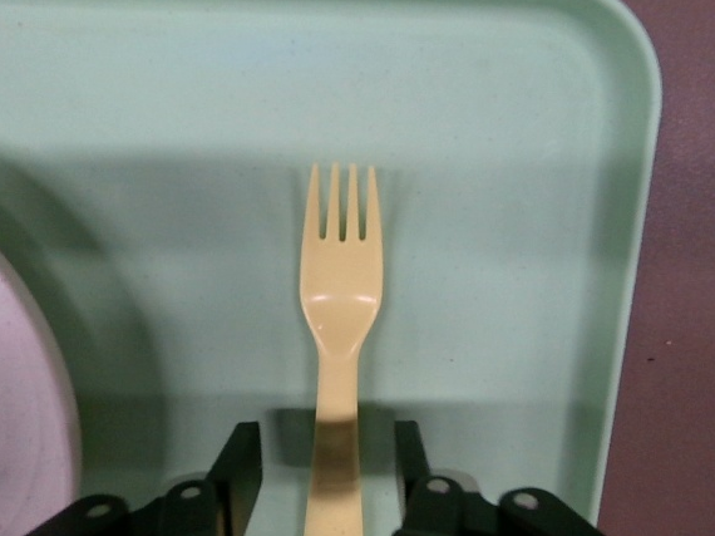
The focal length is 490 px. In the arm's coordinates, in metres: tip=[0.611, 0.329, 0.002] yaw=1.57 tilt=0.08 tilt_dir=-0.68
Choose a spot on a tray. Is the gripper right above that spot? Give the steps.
Tray: pixel (148, 112)
Where the gripper would land: (327, 447)
Offset right in the picture ~ -0.052 m
Offset up in the picture ~ 0.109 m
Picture right, in the arm's axes = (cos(yaw), sin(yaw)) = (cos(1.57), sin(1.57)) = (0.001, 1.000)
Picture up, in the arm's axes = (-sin(yaw), cos(yaw)) = (-1.000, 0.001)
Move = offset right * picture right + offset up * picture up = -0.052 * (0.001, 1.000) + 0.109 * (-1.000, 0.001) = (-0.109, -0.052) m
Goal = tip + move = (0.611, 0.329) + (-0.109, -0.052) = (0.502, 0.277) m
Distance to move = sqrt((-0.109)**2 + (-0.052)**2) = 0.121 m
Lined up (within 0.02 m)? 0.121 >= 0.02, so no
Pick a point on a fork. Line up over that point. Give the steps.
Fork: pixel (340, 268)
Where the gripper would land: (327, 447)
Offset right in the picture ~ 0.006 m
Offset up in the picture ~ 0.063 m
Picture right, in the arm's axes = (cos(yaw), sin(yaw)) = (cos(1.57), sin(1.57)) = (0.001, 1.000)
Picture up, in the arm's axes = (-sin(yaw), cos(yaw)) = (-1.000, 0.001)
Move = offset right * picture right + offset up * picture up = 0.006 * (0.001, 1.000) + 0.063 * (-1.000, 0.001) = (-0.063, 0.006) m
Goal = tip + move = (0.611, 0.329) + (-0.063, 0.006) = (0.548, 0.335) m
Distance to move = sqrt((-0.063)**2 + 0.006**2) = 0.063 m
Already lined up (within 0.02 m)? 0.063 >= 0.02, so no
